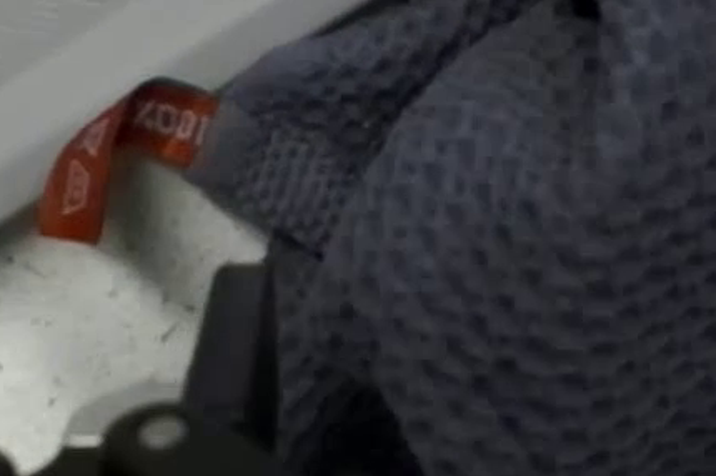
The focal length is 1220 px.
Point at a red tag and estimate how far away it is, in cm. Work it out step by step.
Pixel: (159, 119)
Edges: (37, 227), (202, 92)
Apparent size = sqrt((202 - 37)^2 + (227 - 92)^2) = 213 px
True size: about 3.6 cm
Distance from the camera = focal length * true size / apparent size = 1220 * 3.6 / 213 = 20.6 cm
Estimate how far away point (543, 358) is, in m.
0.157
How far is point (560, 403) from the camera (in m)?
0.158
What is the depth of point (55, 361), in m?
0.248
